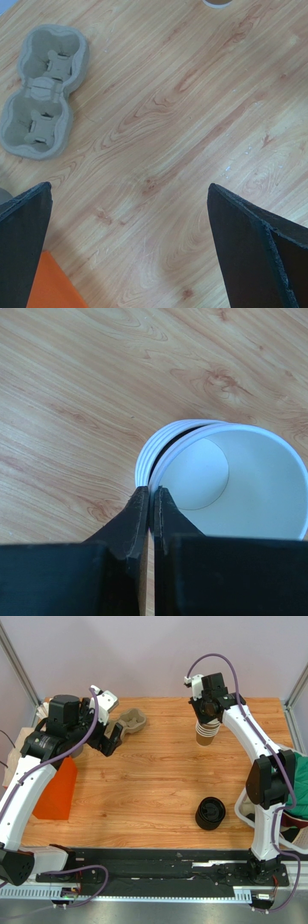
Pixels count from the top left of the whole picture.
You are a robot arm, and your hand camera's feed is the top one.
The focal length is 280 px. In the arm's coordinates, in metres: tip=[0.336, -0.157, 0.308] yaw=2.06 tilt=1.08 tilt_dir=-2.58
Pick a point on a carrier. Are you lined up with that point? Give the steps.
Carrier: at (43, 93)
Going straight down, the gripper lands at: (156, 206)
Offset right in the picture ≈ -0.165 m
Offset up in the picture ≈ 0.165 m
Picture right, in the arm's axes = (cos(yaw), sin(yaw)) = (cos(2.06), sin(2.06)) = (-0.470, 0.883)
Picture up, in the arm's axes = (-sin(yaw), cos(yaw)) = (-0.883, -0.470)
Move = offset right × picture right + offset up × picture up = -0.165 × (-0.470, 0.883) + 0.165 × (-0.883, -0.470) = (-0.068, -0.223) m
Target = tip + move = (0.336, -0.157) + (-0.068, -0.223) = (0.268, -0.380) m
Distance to move = √((-0.068)² + (-0.223)²) = 0.233 m
Lined up (within 0.02 m)? 0.233 ≥ 0.02, so no
